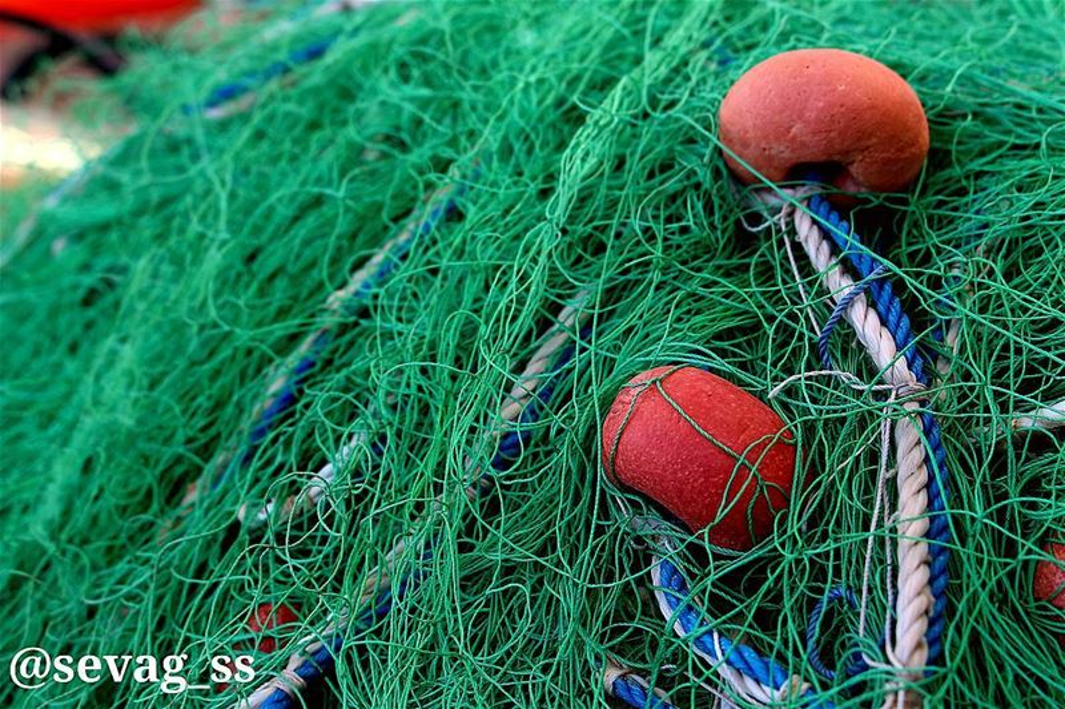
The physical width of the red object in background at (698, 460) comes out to 0.06 m.
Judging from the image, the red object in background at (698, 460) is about 0.09 m long.
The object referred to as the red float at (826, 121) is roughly 0.10 m long.
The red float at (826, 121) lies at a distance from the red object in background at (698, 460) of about 0.17 m.
